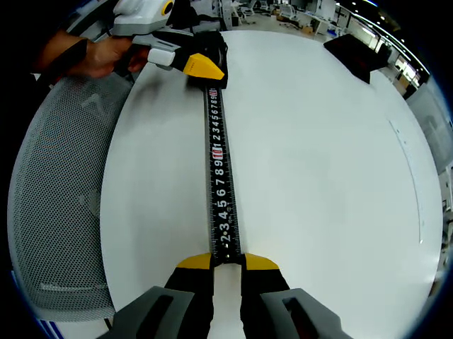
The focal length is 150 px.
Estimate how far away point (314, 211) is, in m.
0.133
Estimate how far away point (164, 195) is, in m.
0.147
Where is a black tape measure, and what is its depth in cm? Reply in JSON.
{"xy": [225, 243], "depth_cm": 10.7}
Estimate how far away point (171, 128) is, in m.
0.174
